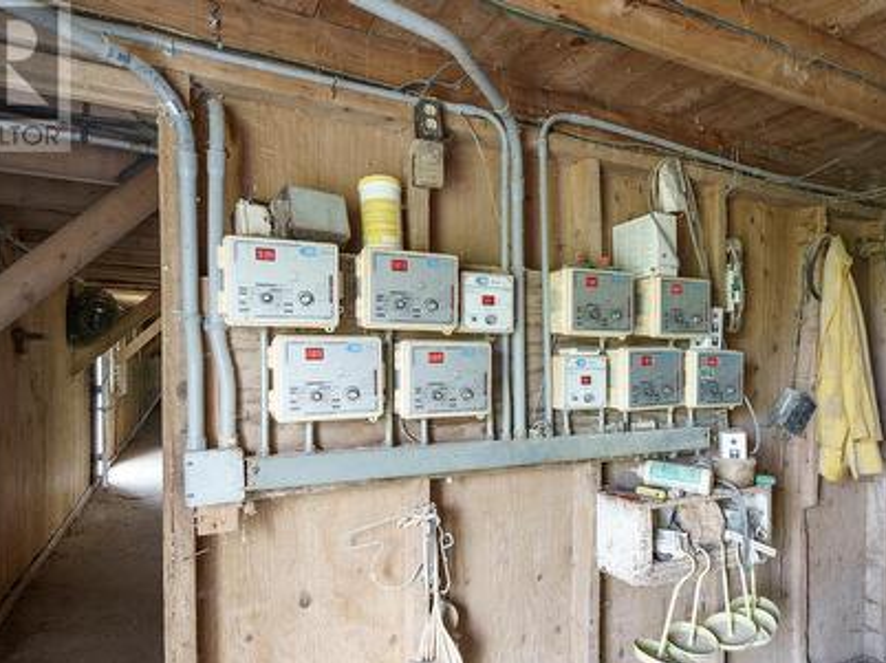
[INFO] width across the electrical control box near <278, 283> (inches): 9.9
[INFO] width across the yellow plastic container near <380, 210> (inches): 3.7
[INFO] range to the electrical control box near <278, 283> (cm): 148.4
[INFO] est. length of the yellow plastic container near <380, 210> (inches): 6.6
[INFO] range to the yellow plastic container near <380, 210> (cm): 162.7
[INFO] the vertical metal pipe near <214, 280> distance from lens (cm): 152.0
